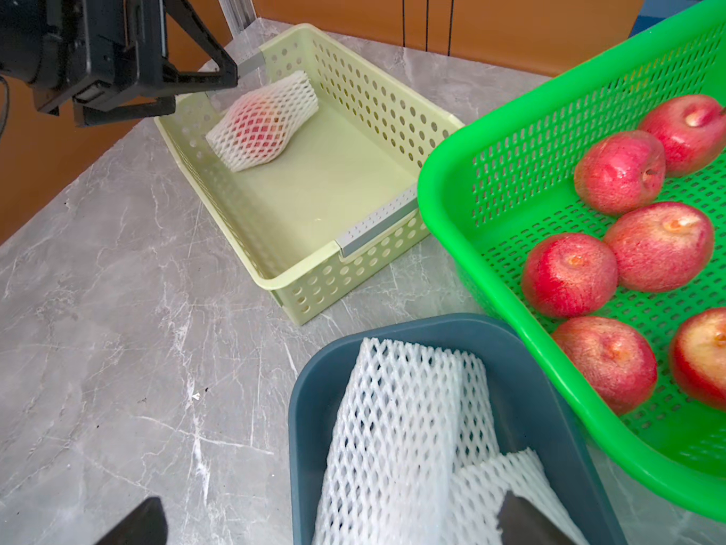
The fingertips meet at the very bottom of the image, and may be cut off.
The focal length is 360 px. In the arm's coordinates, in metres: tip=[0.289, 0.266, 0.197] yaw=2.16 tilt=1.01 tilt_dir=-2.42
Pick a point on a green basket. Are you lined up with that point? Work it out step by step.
Green basket: pixel (496, 214)
Going straight down, the gripper lands at: (377, 528)
Gap right in the picture: about 0.117 m
Gap up in the picture: about 0.237 m
Picture right, in the arm's axes = (cos(yaw), sin(yaw)) = (cos(2.16), sin(2.16)) = (-0.556, 0.831)
Picture up, in the arm's axes = (-sin(yaw), cos(yaw)) = (-0.831, -0.556)
Move = gap right * picture right + gap up * picture up = 0.117 * (-0.556, 0.831) + 0.237 * (-0.831, -0.556) = (-0.262, -0.035) m
Target = tip + move = (0.289, 0.266) + (-0.262, -0.035) = (0.027, 0.231) m
Distance to move = sqrt((-0.262)^2 + (-0.035)^2) = 0.264 m
Lined up (within 0.02 m)? 0.264 >= 0.02, so no
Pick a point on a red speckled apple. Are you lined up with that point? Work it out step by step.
Red speckled apple: pixel (606, 347)
Going straight down, the gripper lands at: (377, 528)
Gap right in the picture: about 0.146 m
Gap up in the picture: about 0.092 m
Picture right, in the arm's axes = (cos(yaw), sin(yaw)) = (cos(2.16), sin(2.16)) = (-0.556, 0.831)
Picture up, in the arm's axes = (-sin(yaw), cos(yaw)) = (-0.831, -0.556)
Move = gap right * picture right + gap up * picture up = 0.146 * (-0.556, 0.831) + 0.092 * (-0.831, -0.556) = (-0.158, 0.070) m
Target = tip + move = (0.289, 0.266) + (-0.158, 0.070) = (0.131, 0.336) m
Distance to move = sqrt((-0.158)^2 + 0.070^2) = 0.173 m
Lined up (within 0.02 m)? 0.173 >= 0.02, so no
